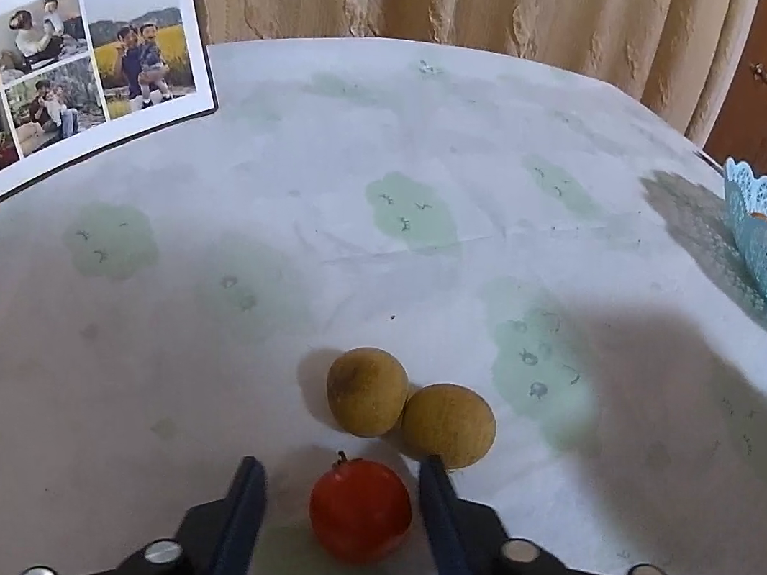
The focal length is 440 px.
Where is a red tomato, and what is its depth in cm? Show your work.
Pixel: (359, 511)
Opposite edges: (325, 551), (393, 470)
Size in the image = sqrt((393 - 325)^2 + (551 - 470)^2) = 106 px
Physical size: about 2.7 cm
Distance from the camera = focal length * physical size / size in the image = 440 * 2.7 / 106 = 11.2 cm
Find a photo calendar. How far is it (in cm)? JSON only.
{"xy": [8, 88], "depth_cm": 18.3}
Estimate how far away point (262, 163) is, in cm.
23.8
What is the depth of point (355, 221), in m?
0.21
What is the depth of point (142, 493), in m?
0.12
